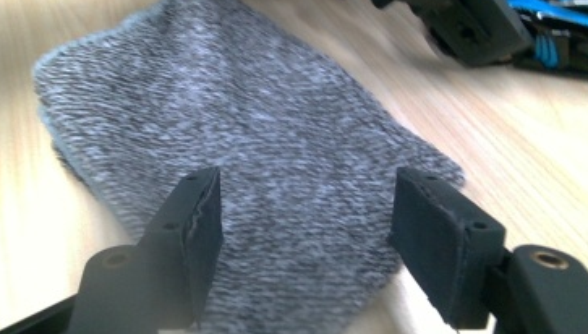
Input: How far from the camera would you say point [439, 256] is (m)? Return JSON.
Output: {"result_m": 0.076}
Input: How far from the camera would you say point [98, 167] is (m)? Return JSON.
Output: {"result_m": 0.127}
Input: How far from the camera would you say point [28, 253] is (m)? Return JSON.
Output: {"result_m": 0.134}
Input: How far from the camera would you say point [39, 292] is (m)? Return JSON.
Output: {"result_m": 0.127}
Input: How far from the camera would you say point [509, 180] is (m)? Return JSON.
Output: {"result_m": 0.136}
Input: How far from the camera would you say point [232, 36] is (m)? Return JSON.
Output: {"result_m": 0.177}
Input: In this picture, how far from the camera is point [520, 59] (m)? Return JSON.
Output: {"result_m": 0.155}
